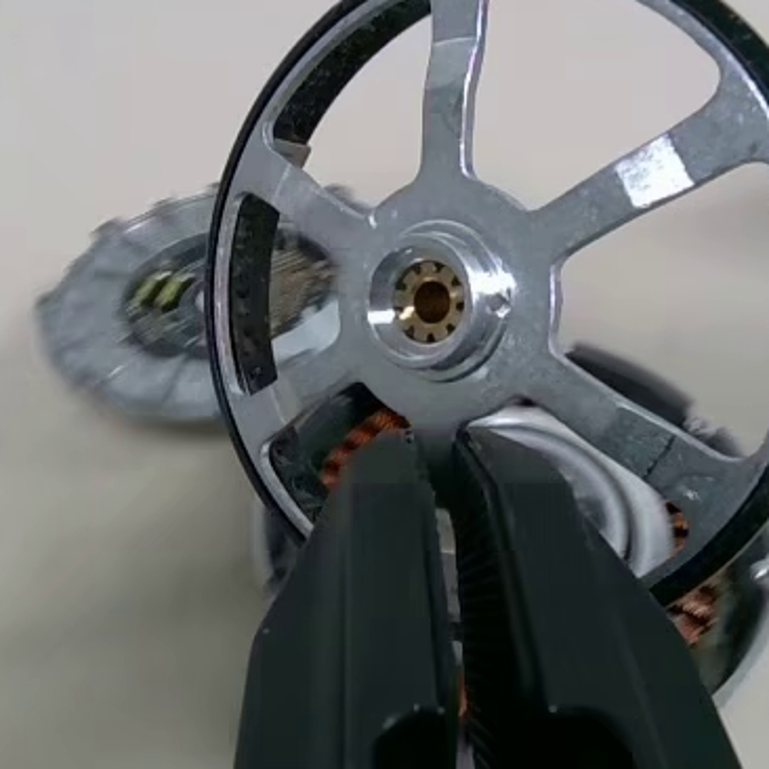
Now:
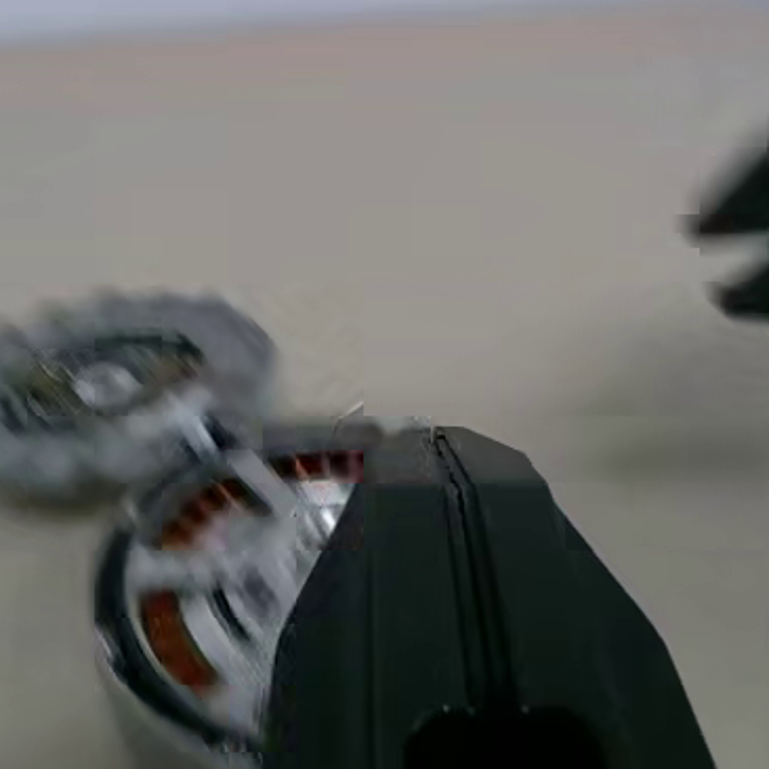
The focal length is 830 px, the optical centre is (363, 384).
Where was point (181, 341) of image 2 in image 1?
[306, 244]
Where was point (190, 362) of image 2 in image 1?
[320, 267]
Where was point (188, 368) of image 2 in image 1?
[319, 274]
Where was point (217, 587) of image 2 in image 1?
hidden
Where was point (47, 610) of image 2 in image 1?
[198, 537]
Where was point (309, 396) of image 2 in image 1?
hidden
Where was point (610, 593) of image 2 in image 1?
on the gripper
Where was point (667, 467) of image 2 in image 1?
out of view
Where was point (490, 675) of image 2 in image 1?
on the gripper
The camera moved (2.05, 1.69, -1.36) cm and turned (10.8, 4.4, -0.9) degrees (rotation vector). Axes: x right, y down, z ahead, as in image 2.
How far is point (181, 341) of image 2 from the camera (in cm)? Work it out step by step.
Match in image 1: (306, 244)
Lens distortion: small
With the camera's turn undone = (306, 244) rotated by (-10.8, -4.4, 0.9) degrees = (244, 400)
Parallax in x = 244 - 181 = 63 px
Pixels from centre = 244 - 363 = -119 px
Depth = (focal length · move right - pixels from centre · move ahead) / parallax = (830 · 2.05 - (-119) · (-1.36)) / 63 = (1701.5 - 161.84) / 63 = 1539.66 / 63 = 24.4 cm
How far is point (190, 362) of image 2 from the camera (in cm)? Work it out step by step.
Match in image 1: (320, 267)
Lens distortion: small
With the camera's turn undone = (320, 267) rotated by (-10.8, -4.4, 0.9) degrees = (257, 423)
Parallax in x = 257 - 190 = 67 px
Pixels from centre = 257 - 363 = -106 px
Depth = (focal length · move right - pixels from centre · move ahead) / parallax = (830 · 2.05 - (-106) · (-1.36)) / 67 = (1701.5 - 144.16) / 67 = 1557.34 / 67 = 23.2 cm
